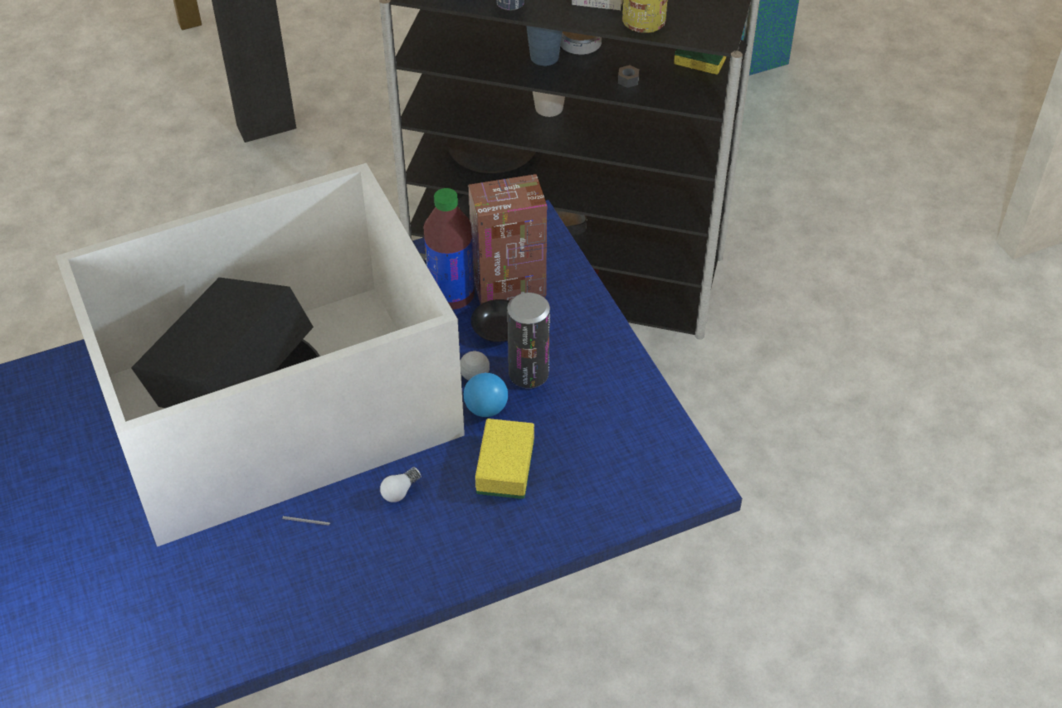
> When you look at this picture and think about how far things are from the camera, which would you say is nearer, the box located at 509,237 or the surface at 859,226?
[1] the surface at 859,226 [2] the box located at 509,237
2
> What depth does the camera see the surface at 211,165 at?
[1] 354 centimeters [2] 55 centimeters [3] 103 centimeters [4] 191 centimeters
1
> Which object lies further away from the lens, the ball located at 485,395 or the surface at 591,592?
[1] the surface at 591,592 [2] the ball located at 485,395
1
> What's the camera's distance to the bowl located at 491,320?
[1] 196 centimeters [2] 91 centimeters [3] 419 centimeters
1
